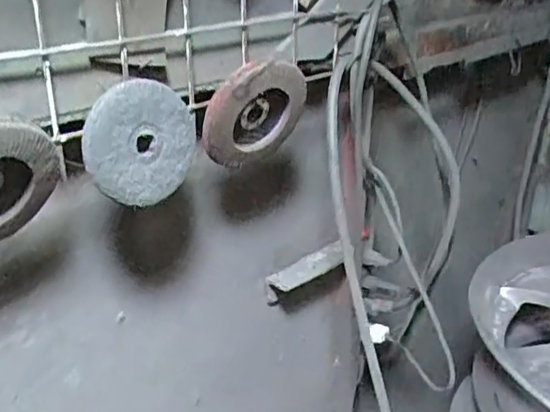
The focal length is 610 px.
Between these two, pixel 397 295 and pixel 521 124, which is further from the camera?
pixel 521 124

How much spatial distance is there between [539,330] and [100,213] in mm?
700

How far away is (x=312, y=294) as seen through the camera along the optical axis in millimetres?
679

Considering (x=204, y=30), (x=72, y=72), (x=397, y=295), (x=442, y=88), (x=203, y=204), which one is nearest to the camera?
(x=72, y=72)

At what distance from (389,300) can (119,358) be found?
33.6 cm

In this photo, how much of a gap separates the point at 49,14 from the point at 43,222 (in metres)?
0.151

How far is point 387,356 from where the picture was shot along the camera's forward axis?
36.87 inches

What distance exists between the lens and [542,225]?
1.066 meters

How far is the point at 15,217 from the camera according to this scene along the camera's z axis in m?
0.380

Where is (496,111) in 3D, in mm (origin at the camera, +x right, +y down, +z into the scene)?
(342, -145, 946)

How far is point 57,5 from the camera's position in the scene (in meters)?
0.392

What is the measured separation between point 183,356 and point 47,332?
6.42 inches

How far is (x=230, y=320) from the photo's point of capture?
0.639m

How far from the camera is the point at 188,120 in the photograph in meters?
0.441

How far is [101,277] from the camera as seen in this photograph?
510 millimetres

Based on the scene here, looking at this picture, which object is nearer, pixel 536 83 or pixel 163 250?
pixel 163 250

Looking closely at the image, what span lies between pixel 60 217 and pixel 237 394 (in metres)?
0.316

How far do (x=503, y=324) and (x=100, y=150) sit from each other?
0.631m

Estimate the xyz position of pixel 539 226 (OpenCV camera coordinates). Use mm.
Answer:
(460, 36, 1071)

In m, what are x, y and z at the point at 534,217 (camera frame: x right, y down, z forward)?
(0.446, 0.020, 1.053)

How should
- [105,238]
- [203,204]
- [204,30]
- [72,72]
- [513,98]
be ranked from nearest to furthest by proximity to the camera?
[72,72]
[204,30]
[105,238]
[203,204]
[513,98]

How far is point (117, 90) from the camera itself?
40.1cm

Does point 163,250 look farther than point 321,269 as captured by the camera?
No
